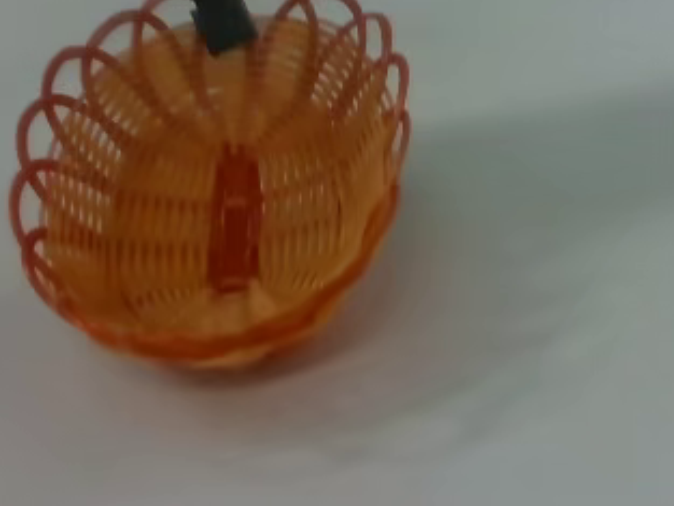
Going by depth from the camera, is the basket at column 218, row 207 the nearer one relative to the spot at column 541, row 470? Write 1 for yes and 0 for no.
0
